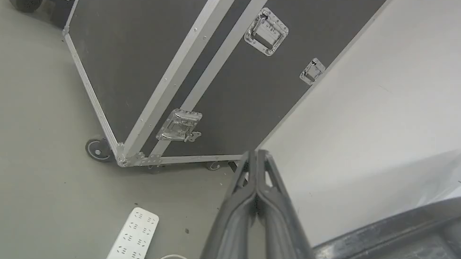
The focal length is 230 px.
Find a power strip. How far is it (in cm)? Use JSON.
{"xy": [129, 245], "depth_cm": 70.0}
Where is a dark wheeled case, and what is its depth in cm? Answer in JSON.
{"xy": [194, 58], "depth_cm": 67.0}
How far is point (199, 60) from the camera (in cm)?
68.6
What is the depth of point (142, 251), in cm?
70.7
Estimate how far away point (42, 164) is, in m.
0.753
